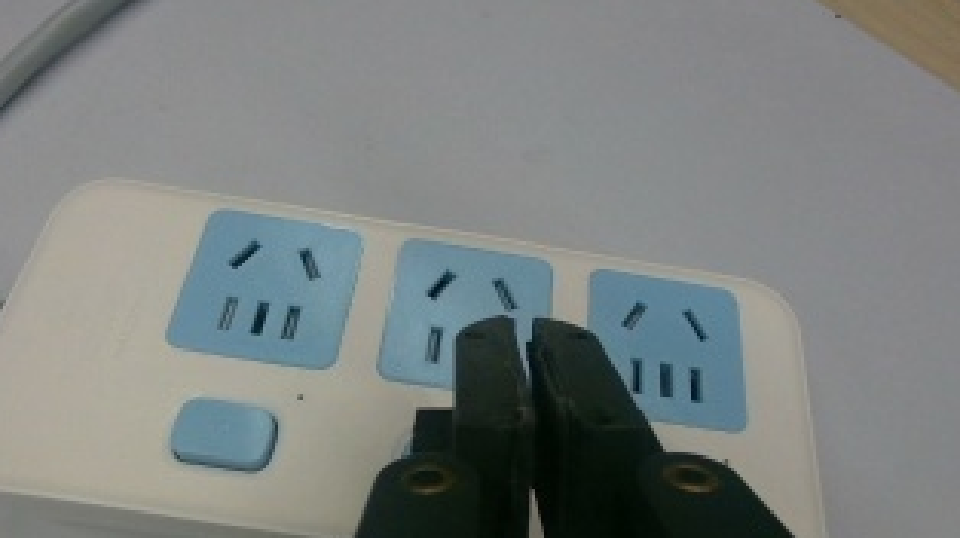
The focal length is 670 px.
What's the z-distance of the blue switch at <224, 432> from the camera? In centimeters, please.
It's roughly 12.2 cm from the lens.
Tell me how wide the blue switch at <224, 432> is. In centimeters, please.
Maybe 1.2 cm.
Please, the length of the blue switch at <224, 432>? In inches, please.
About 0.7 in, I think.
